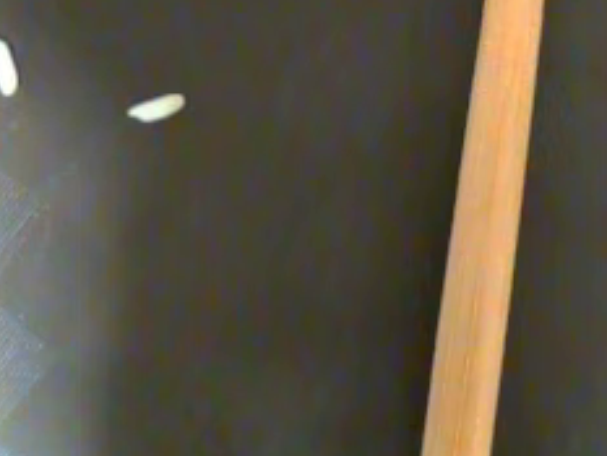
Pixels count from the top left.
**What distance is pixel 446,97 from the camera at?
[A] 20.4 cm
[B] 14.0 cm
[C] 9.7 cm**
C

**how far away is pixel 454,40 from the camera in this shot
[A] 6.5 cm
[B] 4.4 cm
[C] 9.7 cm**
C

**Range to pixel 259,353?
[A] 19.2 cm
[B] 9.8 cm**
B

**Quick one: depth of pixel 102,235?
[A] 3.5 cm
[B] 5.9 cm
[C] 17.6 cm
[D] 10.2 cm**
D

